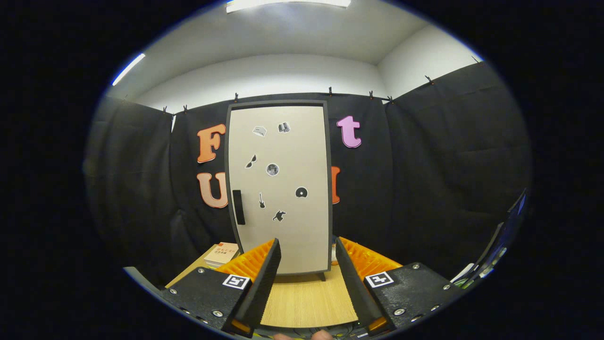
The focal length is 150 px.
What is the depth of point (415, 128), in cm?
84.6
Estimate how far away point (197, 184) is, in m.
0.98
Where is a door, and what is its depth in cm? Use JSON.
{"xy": [288, 156], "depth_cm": 53.3}
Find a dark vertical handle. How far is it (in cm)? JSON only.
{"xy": [239, 207], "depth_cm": 50.0}
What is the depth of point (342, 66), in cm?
124.6
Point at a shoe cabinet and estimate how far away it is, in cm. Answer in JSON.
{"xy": [279, 186], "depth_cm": 53.5}
